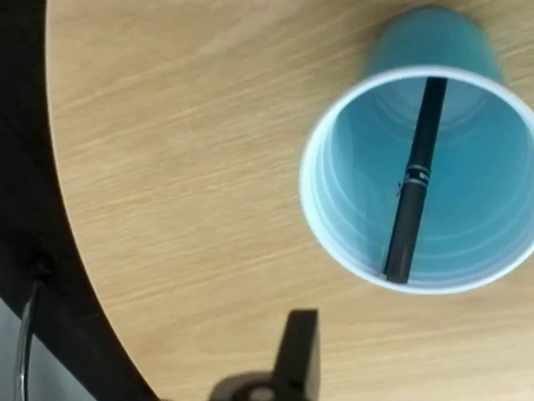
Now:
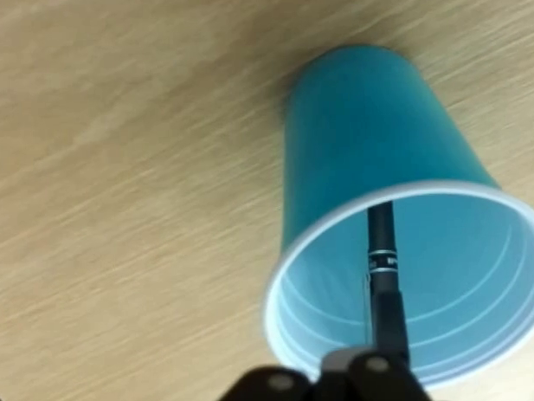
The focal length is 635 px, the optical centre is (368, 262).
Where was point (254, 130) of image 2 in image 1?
[340, 70]
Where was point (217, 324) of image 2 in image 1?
[278, 252]
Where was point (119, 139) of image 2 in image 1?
[232, 56]
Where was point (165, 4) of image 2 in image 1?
out of view
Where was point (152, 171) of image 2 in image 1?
[253, 90]
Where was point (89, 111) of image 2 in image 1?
[215, 26]
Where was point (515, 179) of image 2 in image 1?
out of view
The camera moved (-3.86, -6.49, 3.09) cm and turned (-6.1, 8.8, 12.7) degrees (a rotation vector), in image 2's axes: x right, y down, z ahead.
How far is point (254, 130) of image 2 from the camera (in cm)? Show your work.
Same point in image 1: (340, 70)
Lens distortion: small
Corrected for the turn = (340, 70) rotated by (6.1, -8.8, -12.7) degrees = (186, 11)
Shift in y = 11 - 130 = -119 px
Pixels from centre = 11 - 262 = -251 px
Depth = (focal length * move down - pixels from centre * move ahead) / shift = (635 * (-6.49) - (-251) * 3.09) / (-119) = (-4121.15 - (-775.59)) / (-119) = -3345.56 / (-119) = 28.1 cm
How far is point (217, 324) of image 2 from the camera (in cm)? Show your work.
Same point in image 1: (278, 252)
Lens distortion: small
Corrected for the turn = (278, 252) rotated by (6.1, -8.8, -12.7) degrees = (168, 215)
Shift in y = 215 - 324 = -109 px
Pixels from centre = 215 - 262 = -47 px
Depth = (focal length * move down - pixels from centre * move ahead) / shift = (635 * (-6.49) - (-47) * 3.09) / (-109) = (-4121.15 - (-145.23)) / (-109) = -3975.92 / (-109) = 36.5 cm
